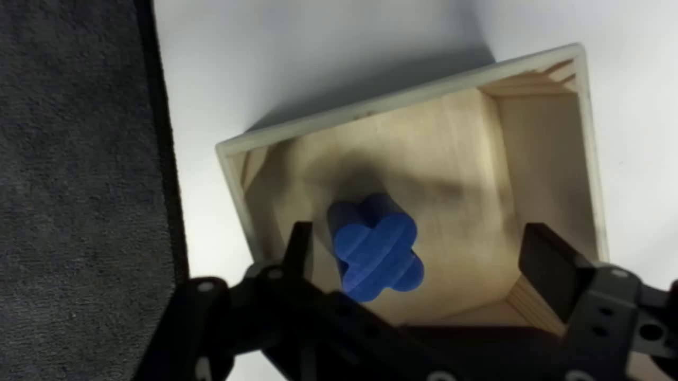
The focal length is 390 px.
Query: For the wooden box at (472, 143) to come early in a sideways sweep across the picture, which side should the sweep start on, right or left?
Result: right
Query: To look directly at the wooden box at (472, 143), should a person sharing the camera's viewpoint turn right or left?
Result: right
